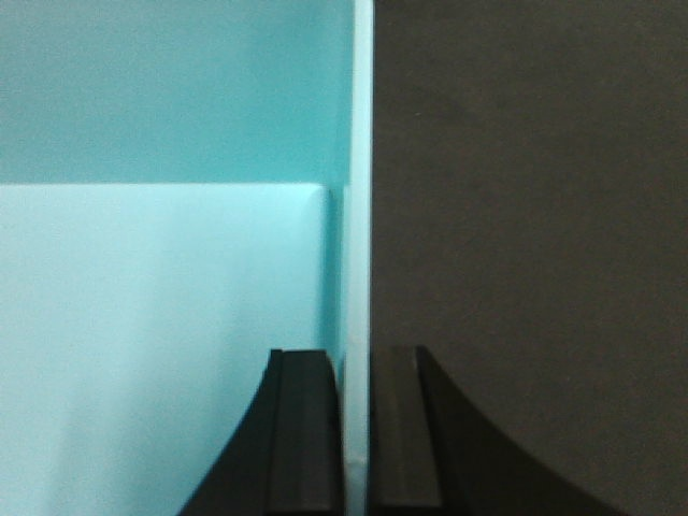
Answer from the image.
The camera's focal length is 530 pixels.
far object the point at <249, 476> vs the point at <381, 292>: the point at <381, 292>
Distance (the point at <671, 255>, the point at <381, 292>): 29cm
sensor-to-point at <671, 255> distance: 54cm
lens-to-point at <454, 324> distance: 50cm
the point at <668, 212> depth (from camera): 57cm
